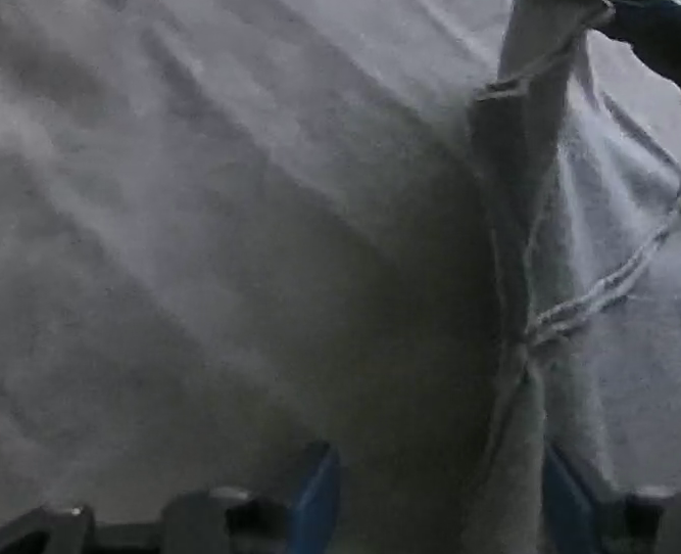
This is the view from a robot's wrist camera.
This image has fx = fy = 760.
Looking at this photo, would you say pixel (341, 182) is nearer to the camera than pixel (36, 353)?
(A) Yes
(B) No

B

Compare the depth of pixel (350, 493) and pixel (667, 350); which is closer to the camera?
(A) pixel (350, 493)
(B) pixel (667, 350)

A

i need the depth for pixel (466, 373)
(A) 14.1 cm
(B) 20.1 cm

B

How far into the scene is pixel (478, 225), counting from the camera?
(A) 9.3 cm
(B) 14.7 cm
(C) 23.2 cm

C

